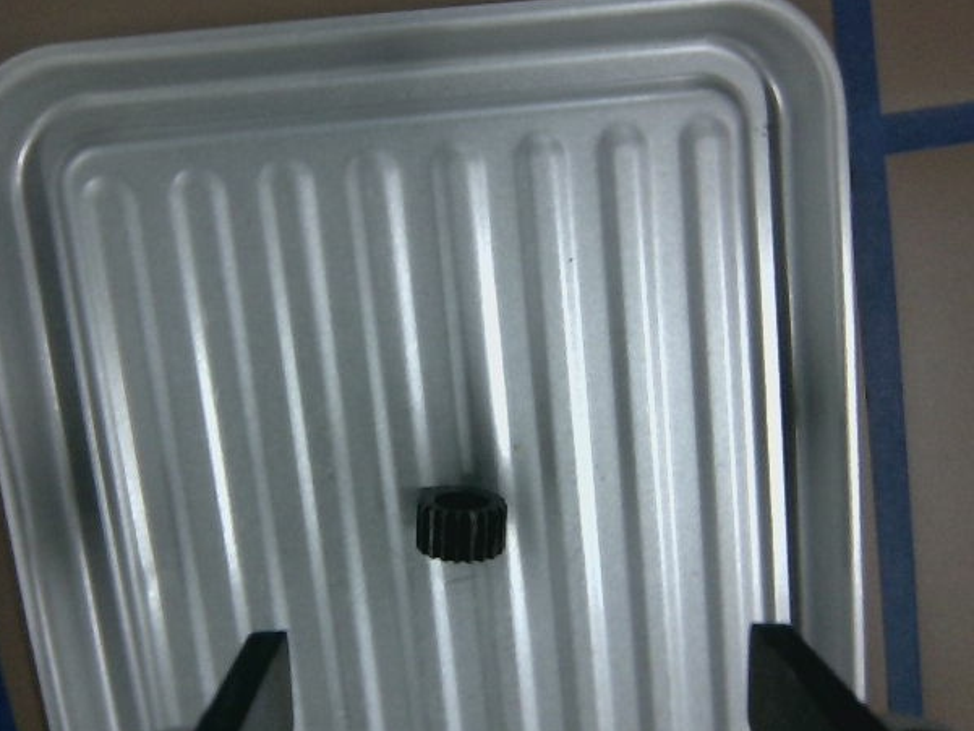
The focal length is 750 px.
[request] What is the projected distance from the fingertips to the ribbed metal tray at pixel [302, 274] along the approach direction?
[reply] Around 0.03 meters to go.
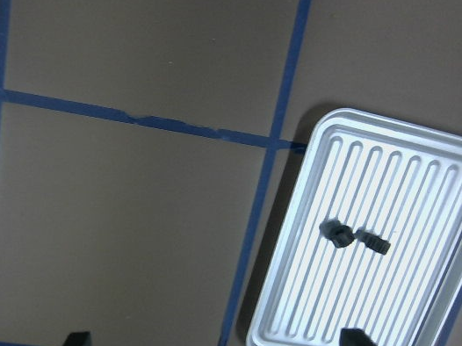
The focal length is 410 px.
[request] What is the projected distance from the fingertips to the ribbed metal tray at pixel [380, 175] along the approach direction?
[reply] Around 0.23 meters to go.
